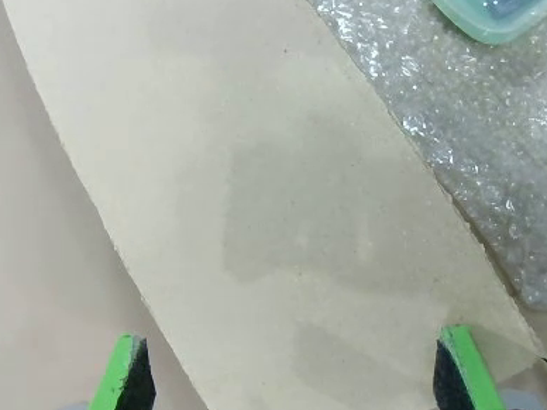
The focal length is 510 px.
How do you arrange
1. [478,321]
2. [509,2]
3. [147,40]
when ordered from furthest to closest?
[509,2], [147,40], [478,321]

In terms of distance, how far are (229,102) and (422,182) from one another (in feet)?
0.205

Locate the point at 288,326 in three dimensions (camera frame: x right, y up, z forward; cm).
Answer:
(0.4, -3.7, 15.4)

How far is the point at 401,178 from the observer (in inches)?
5.20

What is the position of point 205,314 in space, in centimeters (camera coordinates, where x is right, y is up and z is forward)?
(-2.3, -3.7, 16.8)

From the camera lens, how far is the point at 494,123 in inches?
8.43

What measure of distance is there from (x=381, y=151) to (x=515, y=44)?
13.7cm

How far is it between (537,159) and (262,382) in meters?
0.152

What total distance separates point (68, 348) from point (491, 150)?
223 millimetres

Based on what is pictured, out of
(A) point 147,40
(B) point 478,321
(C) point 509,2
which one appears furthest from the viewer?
(C) point 509,2

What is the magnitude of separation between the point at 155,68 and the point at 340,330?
4.04 inches

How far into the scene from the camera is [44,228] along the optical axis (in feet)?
0.804

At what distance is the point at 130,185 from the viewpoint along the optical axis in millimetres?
174

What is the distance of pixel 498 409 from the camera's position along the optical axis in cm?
9.7

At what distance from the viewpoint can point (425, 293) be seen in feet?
0.437

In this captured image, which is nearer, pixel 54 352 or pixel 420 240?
pixel 420 240

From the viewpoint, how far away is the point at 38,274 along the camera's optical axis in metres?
0.244

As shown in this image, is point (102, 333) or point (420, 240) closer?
point (420, 240)

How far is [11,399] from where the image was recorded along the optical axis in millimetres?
240

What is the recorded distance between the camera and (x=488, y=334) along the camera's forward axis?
129mm

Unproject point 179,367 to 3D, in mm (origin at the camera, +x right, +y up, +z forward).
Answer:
(-42, -73, 220)

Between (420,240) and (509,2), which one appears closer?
(420,240)

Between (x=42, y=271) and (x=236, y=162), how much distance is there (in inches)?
5.79
